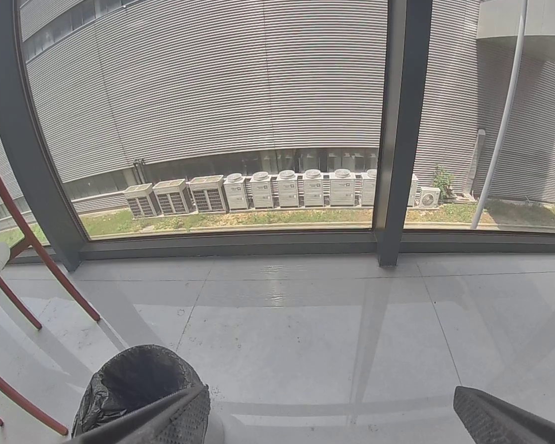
In terms of distance to the camera, between the spot at (445, 376) and the spot at (108, 175) the larger belongs to the spot at (108, 175).
In terms of distance to the camera, between the spot at (388, 140) and the spot at (190, 279) the larger belongs to the spot at (190, 279).
In terms of distance to the camera, between the spot at (427, 230) and the spot at (456, 168) the larger belongs to the spot at (427, 230).
Measured from the camera, the spot at (322, 229) is 1.037m away.
